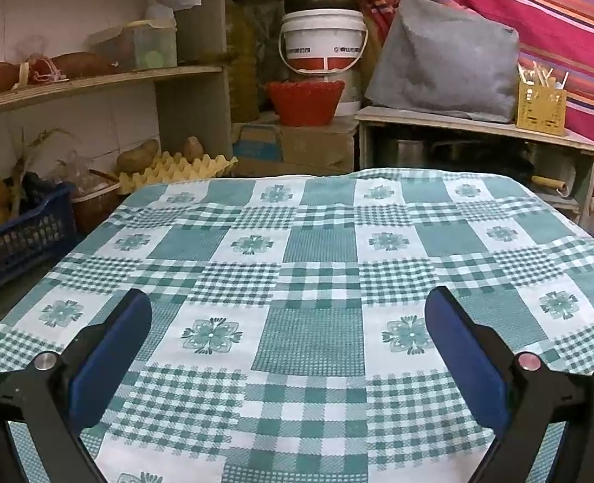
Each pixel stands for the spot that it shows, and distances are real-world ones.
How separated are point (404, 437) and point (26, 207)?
2.409ft

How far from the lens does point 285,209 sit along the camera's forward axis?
1.577ft

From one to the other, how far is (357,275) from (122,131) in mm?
816

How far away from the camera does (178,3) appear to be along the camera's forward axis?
72.5cm

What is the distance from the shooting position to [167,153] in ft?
3.100

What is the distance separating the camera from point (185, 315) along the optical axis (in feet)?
0.919

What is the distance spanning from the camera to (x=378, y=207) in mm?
473

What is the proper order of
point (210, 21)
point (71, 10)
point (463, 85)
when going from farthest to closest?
point (463, 85) → point (210, 21) → point (71, 10)

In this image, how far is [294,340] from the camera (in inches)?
10.01

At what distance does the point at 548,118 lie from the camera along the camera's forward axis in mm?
685

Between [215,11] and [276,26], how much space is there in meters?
0.406

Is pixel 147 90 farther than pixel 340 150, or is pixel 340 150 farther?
pixel 147 90

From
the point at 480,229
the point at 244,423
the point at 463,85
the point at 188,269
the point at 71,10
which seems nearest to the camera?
the point at 244,423

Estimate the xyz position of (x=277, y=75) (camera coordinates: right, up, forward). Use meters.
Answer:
(-0.067, 0.593, 1.098)

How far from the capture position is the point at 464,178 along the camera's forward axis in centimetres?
54.4

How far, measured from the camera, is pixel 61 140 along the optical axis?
633 millimetres

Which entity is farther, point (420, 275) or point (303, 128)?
point (303, 128)

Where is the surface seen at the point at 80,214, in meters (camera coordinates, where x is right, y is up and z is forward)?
(-0.410, 0.040, 0.540)

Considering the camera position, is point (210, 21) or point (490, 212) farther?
point (210, 21)

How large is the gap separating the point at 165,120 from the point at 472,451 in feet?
3.497

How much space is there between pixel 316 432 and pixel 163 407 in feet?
0.329

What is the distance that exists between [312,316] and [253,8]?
3.871 feet

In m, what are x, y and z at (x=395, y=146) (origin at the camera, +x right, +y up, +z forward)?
(0.305, 0.286, 0.966)
